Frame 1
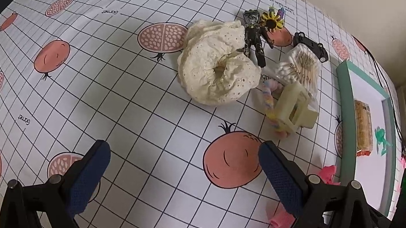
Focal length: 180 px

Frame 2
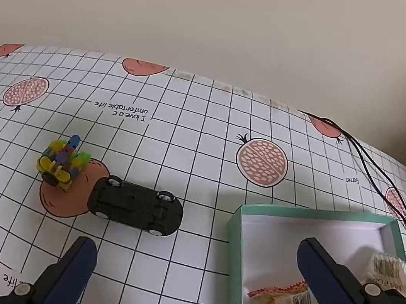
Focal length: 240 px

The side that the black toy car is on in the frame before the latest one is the right.
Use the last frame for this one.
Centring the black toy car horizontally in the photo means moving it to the right.
